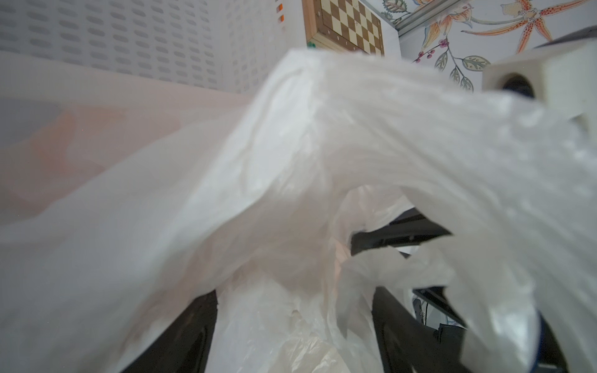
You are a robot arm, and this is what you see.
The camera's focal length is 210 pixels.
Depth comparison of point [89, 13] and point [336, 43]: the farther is point [336, 43].
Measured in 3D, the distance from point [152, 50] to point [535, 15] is 32 in.
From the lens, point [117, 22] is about 7 in away.
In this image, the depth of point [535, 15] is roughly 19 in.
